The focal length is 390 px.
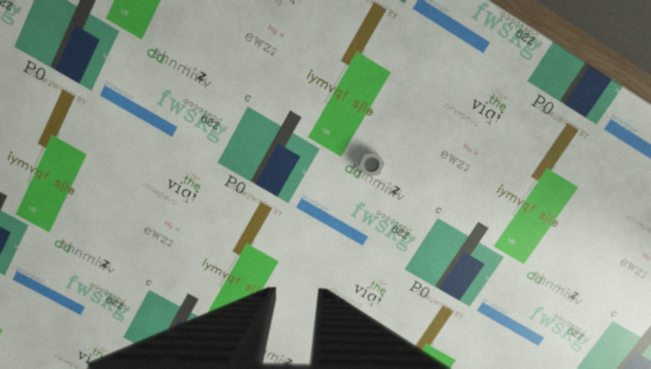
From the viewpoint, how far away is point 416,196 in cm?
34.6

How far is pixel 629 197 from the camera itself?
0.344 metres

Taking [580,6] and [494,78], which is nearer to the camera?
[494,78]

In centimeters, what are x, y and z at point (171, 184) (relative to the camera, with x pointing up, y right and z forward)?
(0.0, -13.7, 34.6)

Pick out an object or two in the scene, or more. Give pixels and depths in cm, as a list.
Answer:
- nut (379, 164): 33.1 cm

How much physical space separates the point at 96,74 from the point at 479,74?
32.6cm

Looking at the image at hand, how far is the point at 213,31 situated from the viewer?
1.065 feet

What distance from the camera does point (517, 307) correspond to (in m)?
0.362

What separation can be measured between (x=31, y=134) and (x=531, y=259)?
46.0 cm

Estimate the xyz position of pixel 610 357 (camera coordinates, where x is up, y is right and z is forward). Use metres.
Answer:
(-0.165, 0.272, 0.369)

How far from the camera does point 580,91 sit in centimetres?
32.9

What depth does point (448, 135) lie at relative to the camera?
0.337 m

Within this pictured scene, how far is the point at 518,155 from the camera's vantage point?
33.9cm

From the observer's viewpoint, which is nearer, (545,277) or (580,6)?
(545,277)

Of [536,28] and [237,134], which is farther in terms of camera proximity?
[536,28]

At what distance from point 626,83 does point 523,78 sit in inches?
34.67

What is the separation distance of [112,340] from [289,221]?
0.683ft

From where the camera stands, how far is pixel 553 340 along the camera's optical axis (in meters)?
0.367
